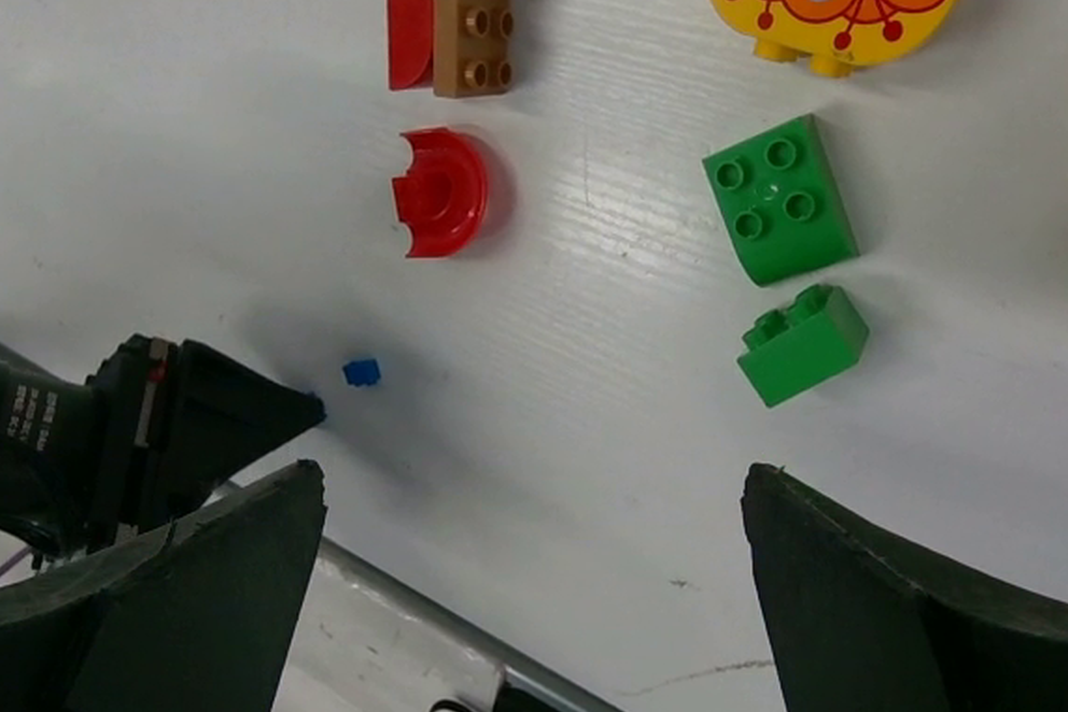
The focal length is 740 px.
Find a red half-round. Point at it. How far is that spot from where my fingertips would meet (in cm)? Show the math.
Where the fingertips would meet: at (529, 478), depth ≈ 14.9 cm
Red half-round: at (445, 191), depth ≈ 28.2 cm
Ahead = object depth − fingertip depth = 28.2 − 14.9 = 13.3 cm
Right of the fingertips ≈ -3.7 cm
Down from the fingertips ≈ -9.3 cm
Distance = √(ahead² + right² + down²) = √(13.3² + (-3.7)² + (-9.3)²) = 16.6 cm
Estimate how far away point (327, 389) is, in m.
0.374
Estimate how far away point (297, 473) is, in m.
0.138
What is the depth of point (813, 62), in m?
0.194
